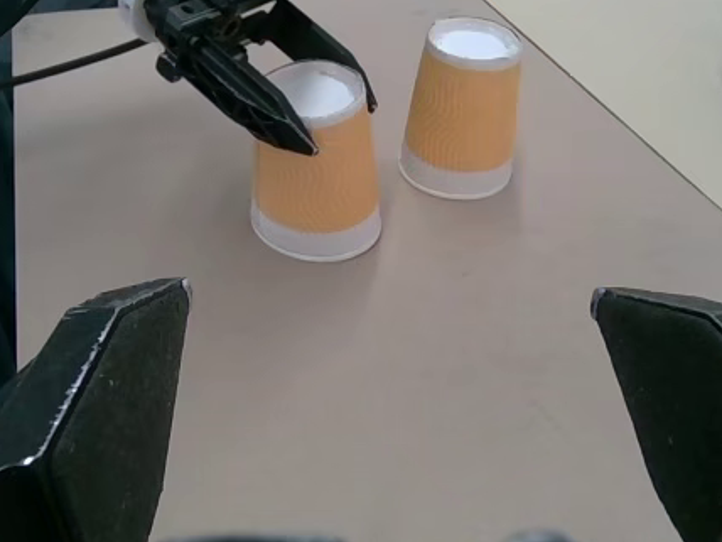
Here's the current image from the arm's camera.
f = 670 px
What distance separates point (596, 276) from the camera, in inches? 14.0 in
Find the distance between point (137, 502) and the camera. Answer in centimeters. 7.5 cm
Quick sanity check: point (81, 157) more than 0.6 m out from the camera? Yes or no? No
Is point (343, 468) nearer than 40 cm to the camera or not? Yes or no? Yes
